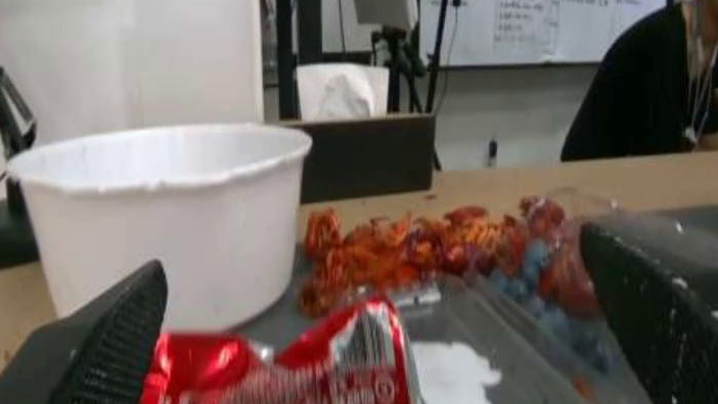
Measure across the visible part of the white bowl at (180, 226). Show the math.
Physical size: about 18.6 cm
Edges: (33, 226), (297, 226)
Size in pixels = 297 - 33 = 264 px
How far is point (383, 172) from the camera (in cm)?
66.9
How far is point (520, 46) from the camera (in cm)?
264.8
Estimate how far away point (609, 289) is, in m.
0.11
